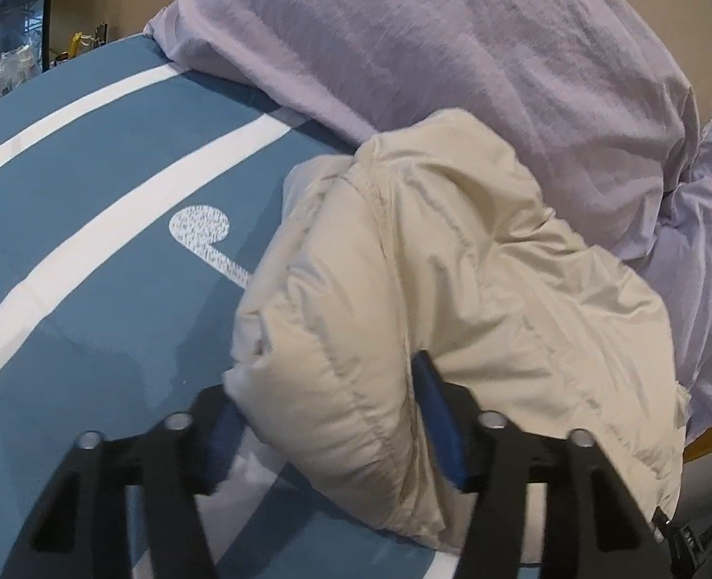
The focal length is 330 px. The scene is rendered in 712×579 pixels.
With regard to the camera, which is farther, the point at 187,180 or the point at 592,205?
the point at 592,205

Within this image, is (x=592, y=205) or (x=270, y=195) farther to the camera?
(x=592, y=205)

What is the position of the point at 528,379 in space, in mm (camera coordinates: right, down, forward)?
(82, 43, 133)

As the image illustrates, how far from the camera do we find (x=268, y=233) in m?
0.187

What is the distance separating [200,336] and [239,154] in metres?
0.135

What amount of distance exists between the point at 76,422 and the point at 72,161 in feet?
0.533

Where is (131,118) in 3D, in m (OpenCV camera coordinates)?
(-0.167, -0.128, 0.174)

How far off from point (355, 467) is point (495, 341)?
0.083 m

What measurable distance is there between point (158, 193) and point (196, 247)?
1.84 inches

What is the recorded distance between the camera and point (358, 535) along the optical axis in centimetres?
12.7

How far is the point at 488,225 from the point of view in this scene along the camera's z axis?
165mm

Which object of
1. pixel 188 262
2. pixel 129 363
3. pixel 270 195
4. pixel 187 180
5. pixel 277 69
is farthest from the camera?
pixel 277 69

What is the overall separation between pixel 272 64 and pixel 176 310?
0.217 m

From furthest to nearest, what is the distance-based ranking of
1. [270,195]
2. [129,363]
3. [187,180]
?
[270,195] → [187,180] → [129,363]

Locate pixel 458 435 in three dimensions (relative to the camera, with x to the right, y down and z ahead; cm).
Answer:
(2.6, 3.7, 7.3)

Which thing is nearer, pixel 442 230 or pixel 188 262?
pixel 442 230

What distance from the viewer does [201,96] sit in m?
0.217

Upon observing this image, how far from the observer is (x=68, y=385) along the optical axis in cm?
9.6

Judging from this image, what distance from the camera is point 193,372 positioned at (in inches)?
5.16

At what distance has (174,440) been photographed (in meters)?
0.063

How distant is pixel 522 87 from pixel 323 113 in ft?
0.538

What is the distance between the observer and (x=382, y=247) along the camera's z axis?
11.4 centimetres

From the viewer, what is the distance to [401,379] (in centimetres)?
9.9
